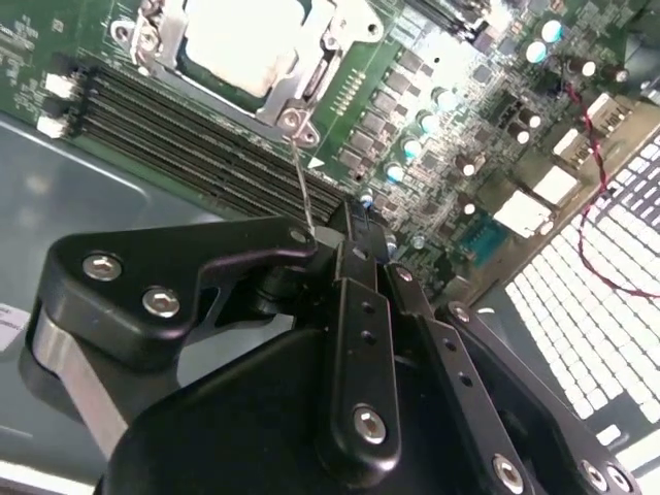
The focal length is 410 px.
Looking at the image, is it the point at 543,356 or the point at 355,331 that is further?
the point at 543,356

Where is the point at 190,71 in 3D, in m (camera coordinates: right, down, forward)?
(-0.062, -0.078, 0.182)

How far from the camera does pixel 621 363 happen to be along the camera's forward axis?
137 millimetres

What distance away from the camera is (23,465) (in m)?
0.24

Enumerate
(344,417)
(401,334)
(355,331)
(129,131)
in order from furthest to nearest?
(129,131), (401,334), (355,331), (344,417)

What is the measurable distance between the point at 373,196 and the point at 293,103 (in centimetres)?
6.3

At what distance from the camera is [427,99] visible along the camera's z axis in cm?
19.1

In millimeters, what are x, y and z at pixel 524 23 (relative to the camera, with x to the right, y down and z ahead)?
(84, -96, 174)

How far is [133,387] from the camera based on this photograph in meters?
0.07

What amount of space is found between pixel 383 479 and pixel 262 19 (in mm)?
171

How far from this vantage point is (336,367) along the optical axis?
7.1 cm

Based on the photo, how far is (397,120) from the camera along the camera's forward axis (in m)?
0.20

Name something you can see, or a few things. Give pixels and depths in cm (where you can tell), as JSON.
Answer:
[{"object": "pale cpu", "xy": [242, 42], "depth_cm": 17.3}, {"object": "thin wire locking lever", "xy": [302, 185]}, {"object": "silvery cpu cover", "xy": [300, 87], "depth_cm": 18.4}]

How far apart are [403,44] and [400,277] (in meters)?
0.11

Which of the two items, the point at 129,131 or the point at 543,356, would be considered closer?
the point at 543,356

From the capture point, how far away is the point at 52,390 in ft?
0.25

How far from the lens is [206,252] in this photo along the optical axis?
0.09 meters

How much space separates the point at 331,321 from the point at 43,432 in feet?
0.84
